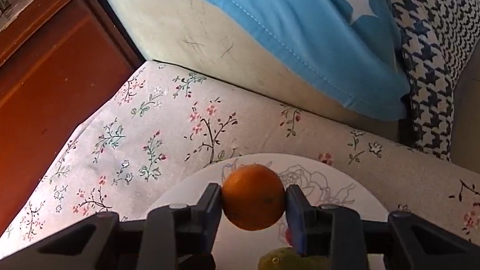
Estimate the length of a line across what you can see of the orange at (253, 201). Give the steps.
Real span ≈ 2.6 cm
Opposite edges: (251, 164), (255, 230)
Apparent span = √((255 - 251)² + (230 - 164)²) = 66 px
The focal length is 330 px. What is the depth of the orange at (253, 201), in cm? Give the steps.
Depth = focal length × real span / apparent span = 330 × 2.6 / 66 = 13.0 cm
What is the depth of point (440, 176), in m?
0.176
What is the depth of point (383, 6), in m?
0.182
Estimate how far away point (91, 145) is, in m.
0.342
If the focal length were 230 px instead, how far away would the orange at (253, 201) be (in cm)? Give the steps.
Depth = focal length × real span / apparent span = 230 × 2.6 / 66 = 9.1 cm
